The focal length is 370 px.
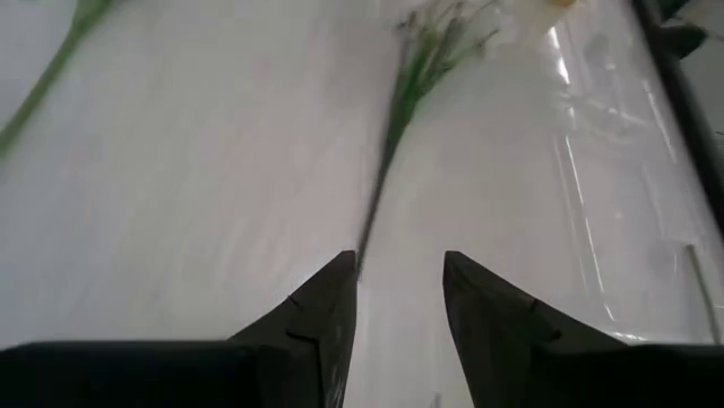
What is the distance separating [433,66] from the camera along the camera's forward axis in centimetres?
30.4

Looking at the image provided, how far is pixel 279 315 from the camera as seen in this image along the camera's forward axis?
0.066m

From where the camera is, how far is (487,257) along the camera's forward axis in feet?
0.832

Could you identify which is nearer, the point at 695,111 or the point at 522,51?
the point at 522,51

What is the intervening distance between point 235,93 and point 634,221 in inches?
13.91

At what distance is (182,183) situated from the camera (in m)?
0.201

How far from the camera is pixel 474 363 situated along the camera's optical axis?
3.22 inches

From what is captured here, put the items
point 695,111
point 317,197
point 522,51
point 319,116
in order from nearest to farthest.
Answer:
point 317,197 < point 319,116 < point 522,51 < point 695,111

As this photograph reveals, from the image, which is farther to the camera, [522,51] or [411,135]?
[522,51]

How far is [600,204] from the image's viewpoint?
1.061 ft

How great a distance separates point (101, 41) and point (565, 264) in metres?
0.349

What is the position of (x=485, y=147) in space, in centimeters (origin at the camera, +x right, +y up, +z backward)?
(9.7, 4.8, -30.0)

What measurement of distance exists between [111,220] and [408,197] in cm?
17.2

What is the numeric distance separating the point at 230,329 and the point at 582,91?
1.355 ft

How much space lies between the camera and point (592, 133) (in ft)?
1.201

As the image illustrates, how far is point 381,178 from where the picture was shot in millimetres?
249

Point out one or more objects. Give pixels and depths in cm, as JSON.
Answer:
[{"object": "white-blossom sprig", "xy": [390, 125], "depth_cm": 27.1}]

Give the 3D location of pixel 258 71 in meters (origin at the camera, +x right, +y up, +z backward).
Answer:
(-0.075, 0.092, -0.250)
